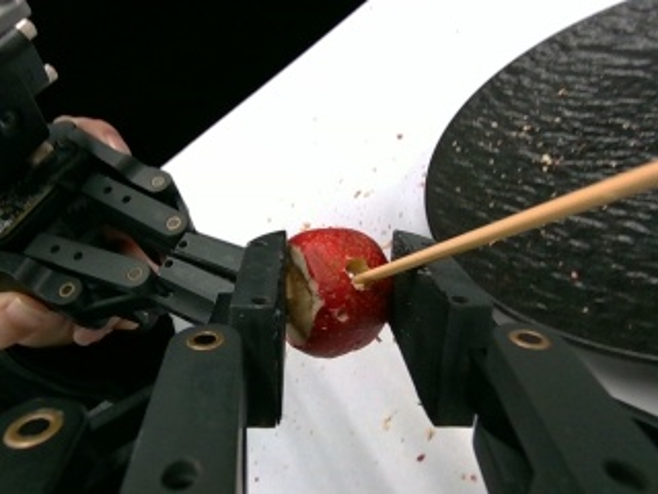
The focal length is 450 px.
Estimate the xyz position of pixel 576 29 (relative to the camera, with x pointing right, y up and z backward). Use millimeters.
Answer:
(136, 119, -252)

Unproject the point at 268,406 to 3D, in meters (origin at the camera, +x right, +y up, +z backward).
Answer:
(-0.010, -0.027, -0.075)

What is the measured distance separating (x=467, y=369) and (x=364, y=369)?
0.14 m

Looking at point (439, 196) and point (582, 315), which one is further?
point (439, 196)

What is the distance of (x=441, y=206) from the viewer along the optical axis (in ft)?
0.73

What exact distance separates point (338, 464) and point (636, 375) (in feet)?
0.38

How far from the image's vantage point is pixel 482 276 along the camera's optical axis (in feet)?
0.61

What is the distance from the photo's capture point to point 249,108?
0.51m

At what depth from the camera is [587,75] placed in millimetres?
239

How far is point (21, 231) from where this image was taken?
147 mm

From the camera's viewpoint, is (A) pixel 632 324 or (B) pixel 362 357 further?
(B) pixel 362 357

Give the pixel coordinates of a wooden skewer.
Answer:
(547, 210)

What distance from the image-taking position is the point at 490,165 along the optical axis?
23.3 cm

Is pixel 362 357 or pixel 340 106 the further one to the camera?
pixel 340 106

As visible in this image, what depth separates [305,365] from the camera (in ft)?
0.76

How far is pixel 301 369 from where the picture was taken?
232mm

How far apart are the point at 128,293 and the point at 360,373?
11.7 cm

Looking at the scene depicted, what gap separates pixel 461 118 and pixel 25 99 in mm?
211
